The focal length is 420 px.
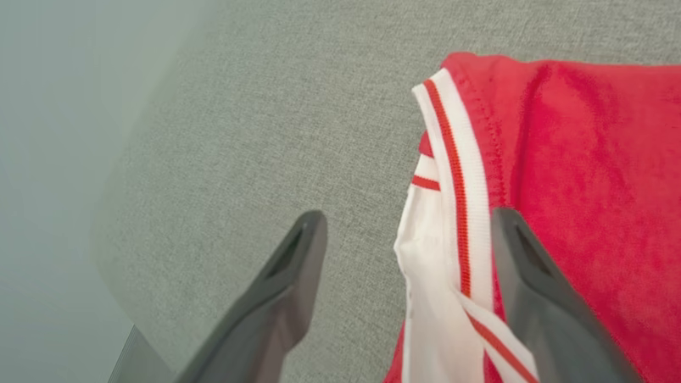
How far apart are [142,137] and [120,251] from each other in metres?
0.11

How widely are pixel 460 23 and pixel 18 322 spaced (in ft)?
2.81

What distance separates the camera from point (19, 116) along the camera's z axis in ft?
2.37

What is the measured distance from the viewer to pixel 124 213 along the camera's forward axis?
388mm

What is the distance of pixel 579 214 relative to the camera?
11.9 cm

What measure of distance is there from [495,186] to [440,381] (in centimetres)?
6.4

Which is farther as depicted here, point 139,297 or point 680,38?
point 139,297

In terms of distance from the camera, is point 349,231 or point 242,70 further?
point 242,70

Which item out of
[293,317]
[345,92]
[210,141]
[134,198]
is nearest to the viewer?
[293,317]

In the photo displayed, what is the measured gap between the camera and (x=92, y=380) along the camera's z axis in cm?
82.3

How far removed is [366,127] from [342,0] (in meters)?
0.12

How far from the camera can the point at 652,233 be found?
0.10 meters

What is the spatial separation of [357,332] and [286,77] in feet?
0.58

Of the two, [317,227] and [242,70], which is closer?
[317,227]

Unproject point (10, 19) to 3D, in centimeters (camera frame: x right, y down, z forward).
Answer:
(-51.6, -27.0, 69.9)

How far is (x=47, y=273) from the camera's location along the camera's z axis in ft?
2.51

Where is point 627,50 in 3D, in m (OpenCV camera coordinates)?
(0.108, -0.053, 0.143)

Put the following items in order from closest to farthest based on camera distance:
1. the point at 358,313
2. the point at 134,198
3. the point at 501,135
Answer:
the point at 501,135
the point at 358,313
the point at 134,198

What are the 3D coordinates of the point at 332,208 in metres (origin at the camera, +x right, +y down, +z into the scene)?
(-0.004, 0.009, 0.214)

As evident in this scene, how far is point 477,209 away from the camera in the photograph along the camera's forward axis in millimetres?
131

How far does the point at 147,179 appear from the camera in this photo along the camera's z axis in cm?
37.6

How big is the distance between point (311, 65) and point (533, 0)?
5.49 inches

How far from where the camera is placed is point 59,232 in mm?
772
